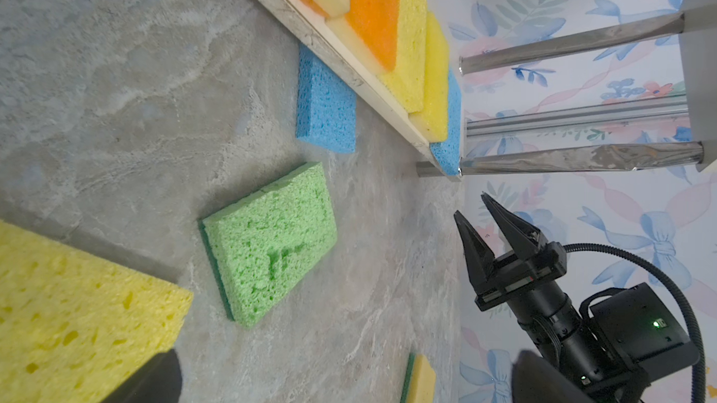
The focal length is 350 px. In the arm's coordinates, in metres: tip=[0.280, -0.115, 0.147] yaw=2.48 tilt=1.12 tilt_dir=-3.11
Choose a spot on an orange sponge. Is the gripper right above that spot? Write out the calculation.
Orange sponge: pixel (365, 29)
Spot straight below the gripper: (113, 315)
Offset right in the image: about 0.106 m
Offset up in the image: about 0.160 m
Image right, in the arm's axes = (cos(yaw), sin(yaw)) = (cos(2.48), sin(2.48)) = (-0.789, 0.614)
Image up, in the arm's axes = (-sin(yaw), cos(yaw)) = (-0.614, -0.789)
Move = offset right * image right + offset up * image up = 0.106 * (-0.789, 0.614) + 0.160 * (-0.614, -0.789) = (-0.182, -0.061) m
New position = tip + move = (0.280, -0.115) + (-0.182, -0.061) = (0.098, -0.176) m
Distance to move = sqrt((-0.182)^2 + (-0.061)^2) = 0.192 m
Lined up (within 0.02 m)? 0.192 >= 0.02, so no
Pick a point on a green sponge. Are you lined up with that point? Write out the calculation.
Green sponge: pixel (268, 237)
Spot straight below the gripper: (113, 315)
Offset right in the image: about 0.093 m
Offset up in the image: about 0.030 m
Image right, in the arm's axes = (cos(yaw), sin(yaw)) = (cos(2.48), sin(2.48)) = (-0.789, 0.614)
Image up, in the arm's axes = (-sin(yaw), cos(yaw)) = (-0.614, -0.789)
Move = offset right * image right + offset up * image up = 0.093 * (-0.789, 0.614) + 0.030 * (-0.614, -0.789) = (-0.092, 0.033) m
New position = tip + move = (0.280, -0.115) + (-0.092, 0.033) = (0.188, -0.082) m
Distance to move = sqrt((-0.092)^2 + 0.033^2) = 0.098 m
Lined up (within 0.02 m)? 0.098 >= 0.02, so no
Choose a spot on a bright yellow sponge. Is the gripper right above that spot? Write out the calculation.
Bright yellow sponge: pixel (430, 121)
Spot straight below the gripper: (113, 315)
Offset right in the image: about 0.253 m
Offset up in the image: about 0.137 m
Image right, in the arm's axes = (cos(yaw), sin(yaw)) = (cos(2.48), sin(2.48)) = (-0.789, 0.614)
Image up, in the arm's axes = (-sin(yaw), cos(yaw)) = (-0.614, -0.789)
Move = offset right * image right + offset up * image up = 0.253 * (-0.789, 0.614) + 0.137 * (-0.614, -0.789) = (-0.284, 0.047) m
New position = tip + move = (0.280, -0.115) + (-0.284, 0.047) = (-0.004, -0.068) m
Distance to move = sqrt((-0.284)^2 + 0.047^2) = 0.288 m
Lined up (within 0.02 m)? 0.288 >= 0.02, so no
